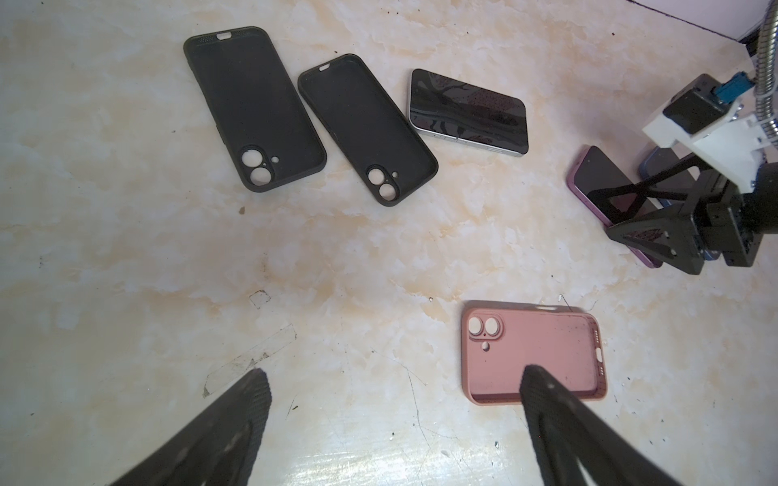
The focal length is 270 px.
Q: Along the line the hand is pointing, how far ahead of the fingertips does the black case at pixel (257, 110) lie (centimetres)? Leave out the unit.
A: 20.5
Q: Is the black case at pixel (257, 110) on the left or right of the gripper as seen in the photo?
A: left
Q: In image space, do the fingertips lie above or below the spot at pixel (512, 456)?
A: above
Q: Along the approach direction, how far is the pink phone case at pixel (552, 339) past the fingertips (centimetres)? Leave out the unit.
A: 13.0
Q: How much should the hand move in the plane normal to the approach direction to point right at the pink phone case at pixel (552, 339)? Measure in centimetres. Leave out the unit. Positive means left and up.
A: (-15.8, -12.0)
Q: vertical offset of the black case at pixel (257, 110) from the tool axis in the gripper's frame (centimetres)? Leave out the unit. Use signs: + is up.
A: +6.9
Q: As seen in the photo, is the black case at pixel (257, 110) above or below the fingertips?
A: above
